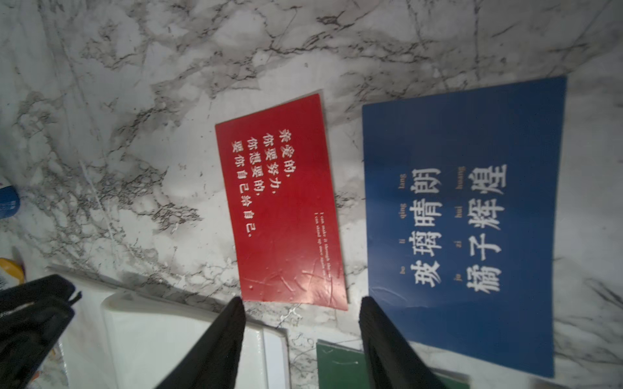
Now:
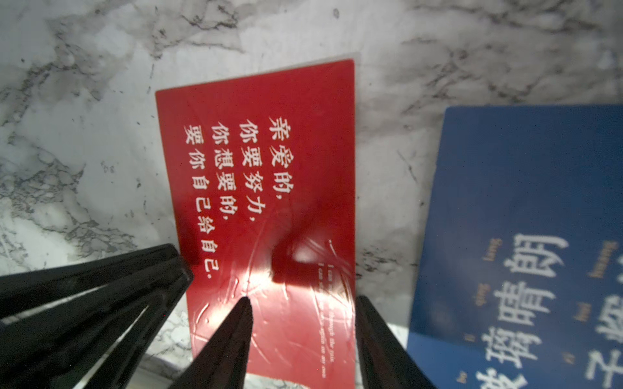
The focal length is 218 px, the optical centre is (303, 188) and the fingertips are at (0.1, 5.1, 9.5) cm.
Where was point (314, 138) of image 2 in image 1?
[304, 138]
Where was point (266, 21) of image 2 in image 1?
[271, 72]
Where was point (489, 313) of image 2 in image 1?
[409, 222]
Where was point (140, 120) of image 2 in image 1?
[203, 135]
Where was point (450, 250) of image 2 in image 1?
[381, 186]
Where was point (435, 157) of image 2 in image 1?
[365, 133]
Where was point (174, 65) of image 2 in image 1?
[223, 101]
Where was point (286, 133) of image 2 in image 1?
[289, 137]
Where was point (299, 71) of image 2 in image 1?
[292, 102]
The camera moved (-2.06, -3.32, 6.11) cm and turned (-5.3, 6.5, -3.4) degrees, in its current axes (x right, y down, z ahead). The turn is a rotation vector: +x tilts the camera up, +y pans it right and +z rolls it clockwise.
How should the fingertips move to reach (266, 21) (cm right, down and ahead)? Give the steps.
In image 1: (271, 72)
Lens distortion: small, but non-square pixels can throw off triangulation
Estimated depth ~ 8.4 cm
Right of the camera ~ -1.4 cm
Down from the camera ~ -6.0 cm
Offset = (right, down, depth) - fingertips = (-1.4, -6.0, 8.4) - (0.1, 5.1, 9.5) = (-1.5, -11.1, -1.1) cm
If I closed now, would that point be between the fingertips? no
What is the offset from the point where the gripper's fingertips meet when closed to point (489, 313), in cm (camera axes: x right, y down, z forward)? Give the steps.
In image 1: (409, 222)
Lens distortion: small
With the camera's turn undone = (409, 222) rotated by (5.3, -6.5, 3.4) degrees = (377, 206)
Parallax in x = 377 - 489 = -112 px
Pixels from centre = 377 - 303 = 74 px
Depth = (focal length * move right - pixels from centre * move ahead) / parallax = (218 * (-2.06) - 74 * 6.11) / (-112) = (-449.08 - 452.14) / (-112) = -901.22 / (-112) = 8.0 cm
Right of the camera ~ 6.9 cm
Down from the camera ~ 4.3 cm
Offset = (right, down, depth) - fingertips = (6.9, 4.3, 8.0) - (0.1, 5.1, 9.5) = (6.8, -0.8, -1.5) cm
If I closed now, would that point be between the fingertips? no
